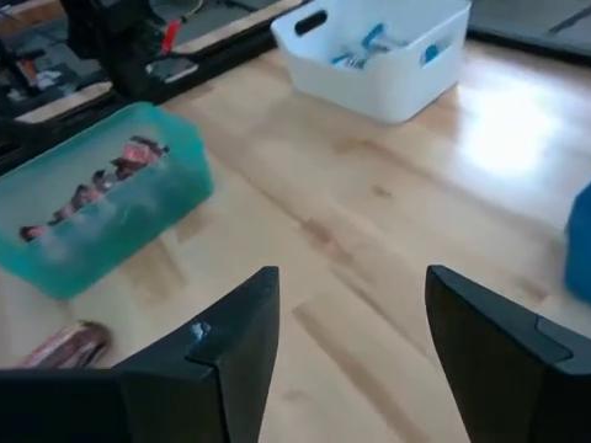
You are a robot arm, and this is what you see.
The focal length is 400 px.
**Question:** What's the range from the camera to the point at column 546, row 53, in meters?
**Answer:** ~0.433 m

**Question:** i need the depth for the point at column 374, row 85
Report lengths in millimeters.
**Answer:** ~384 mm

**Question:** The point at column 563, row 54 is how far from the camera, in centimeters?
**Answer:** ~41.8 cm

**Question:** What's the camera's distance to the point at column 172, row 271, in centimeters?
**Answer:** ~34.0 cm

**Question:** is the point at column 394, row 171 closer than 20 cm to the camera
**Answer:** no

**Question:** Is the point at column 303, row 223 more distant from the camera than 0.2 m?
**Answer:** yes

